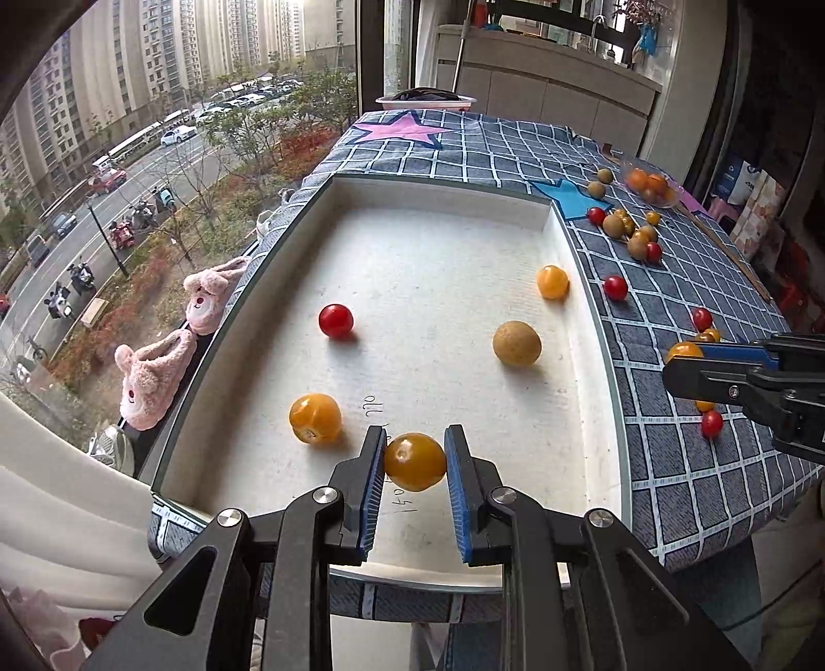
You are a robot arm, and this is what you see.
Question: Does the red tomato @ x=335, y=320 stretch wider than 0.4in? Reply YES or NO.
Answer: YES

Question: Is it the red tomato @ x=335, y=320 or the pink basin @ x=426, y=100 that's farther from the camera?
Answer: the pink basin

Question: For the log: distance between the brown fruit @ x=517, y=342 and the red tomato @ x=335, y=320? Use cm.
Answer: about 10.1cm

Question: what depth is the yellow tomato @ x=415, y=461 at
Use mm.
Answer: about 109mm

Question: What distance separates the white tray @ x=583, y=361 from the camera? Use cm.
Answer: about 17.7cm

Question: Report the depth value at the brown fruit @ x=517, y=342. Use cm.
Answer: about 16.5cm

